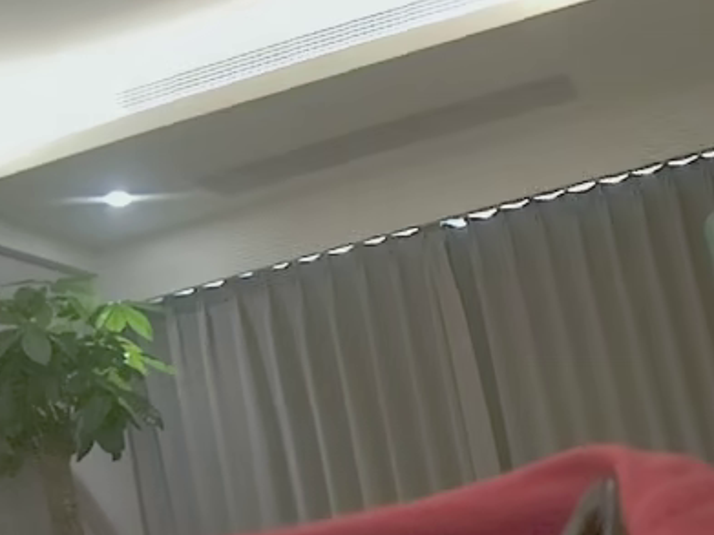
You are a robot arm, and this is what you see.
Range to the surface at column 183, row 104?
Approximately 136.5 in.
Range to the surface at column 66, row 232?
Approximately 176.6 in.
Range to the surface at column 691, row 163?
Approximately 141.6 in.
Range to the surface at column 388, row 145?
Approximately 156.7 in.
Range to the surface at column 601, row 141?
Approximately 147.9 in.
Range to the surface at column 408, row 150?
Approximately 160.3 in.
